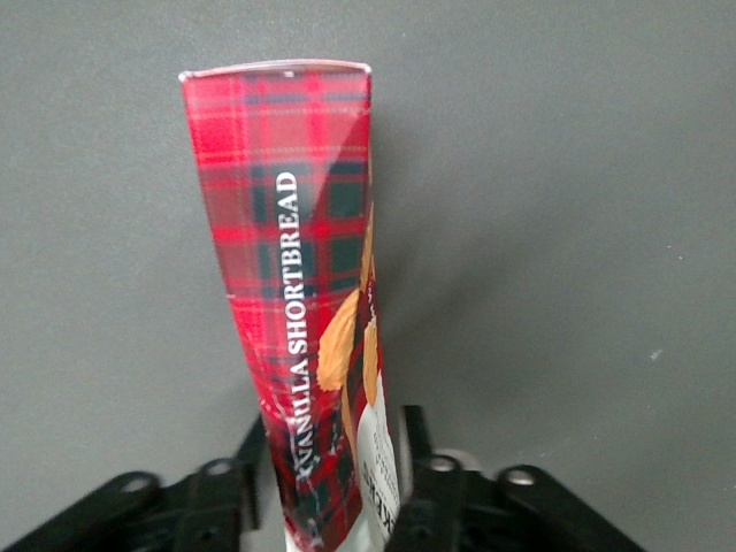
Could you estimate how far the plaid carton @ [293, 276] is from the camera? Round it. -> 0.09 meters
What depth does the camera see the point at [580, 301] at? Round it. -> 0.23 meters
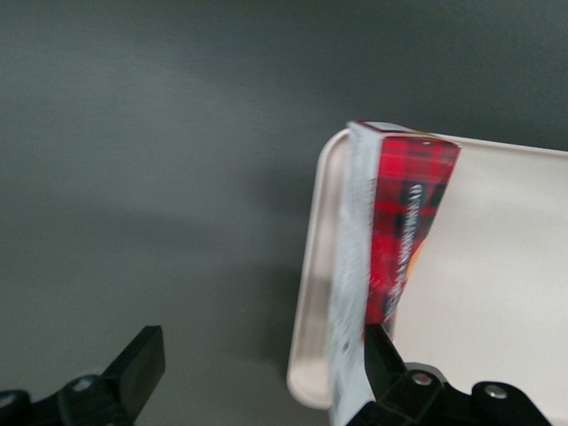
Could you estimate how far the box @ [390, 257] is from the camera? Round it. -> 0.17 meters
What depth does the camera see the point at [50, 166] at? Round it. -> 0.28 meters
